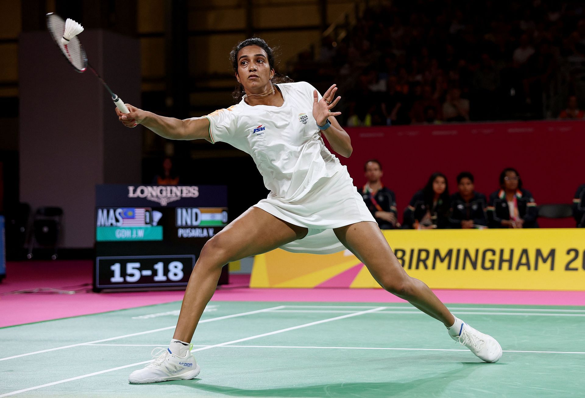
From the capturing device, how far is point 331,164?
4602mm

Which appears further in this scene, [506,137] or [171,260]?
[506,137]

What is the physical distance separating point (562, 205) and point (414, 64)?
5375 millimetres

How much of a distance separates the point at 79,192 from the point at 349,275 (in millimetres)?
8475

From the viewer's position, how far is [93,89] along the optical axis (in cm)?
1672

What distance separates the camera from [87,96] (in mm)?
16781

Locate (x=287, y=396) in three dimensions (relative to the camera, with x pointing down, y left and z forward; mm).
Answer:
(1006, 27, 3938)

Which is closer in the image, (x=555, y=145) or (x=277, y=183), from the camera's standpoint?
(x=277, y=183)

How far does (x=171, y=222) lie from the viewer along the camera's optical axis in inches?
406

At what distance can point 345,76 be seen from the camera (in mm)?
16547

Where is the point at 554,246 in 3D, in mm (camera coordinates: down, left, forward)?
(599, -3325, 9797)

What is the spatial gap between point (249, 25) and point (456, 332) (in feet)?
59.7

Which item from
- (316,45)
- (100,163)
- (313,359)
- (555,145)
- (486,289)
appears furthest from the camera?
(316,45)

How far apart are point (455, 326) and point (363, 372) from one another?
0.61 m

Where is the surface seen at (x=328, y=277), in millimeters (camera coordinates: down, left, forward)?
(1074, -499, 10594)

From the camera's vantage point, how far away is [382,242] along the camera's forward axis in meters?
4.39

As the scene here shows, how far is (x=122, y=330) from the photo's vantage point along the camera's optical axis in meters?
6.69

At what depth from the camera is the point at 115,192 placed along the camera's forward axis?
10.1m

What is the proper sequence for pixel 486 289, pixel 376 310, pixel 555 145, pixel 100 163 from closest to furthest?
pixel 376 310, pixel 486 289, pixel 555 145, pixel 100 163

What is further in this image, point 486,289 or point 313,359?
point 486,289

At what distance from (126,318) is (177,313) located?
596 millimetres

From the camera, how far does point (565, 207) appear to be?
38.9ft

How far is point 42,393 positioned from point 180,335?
78cm
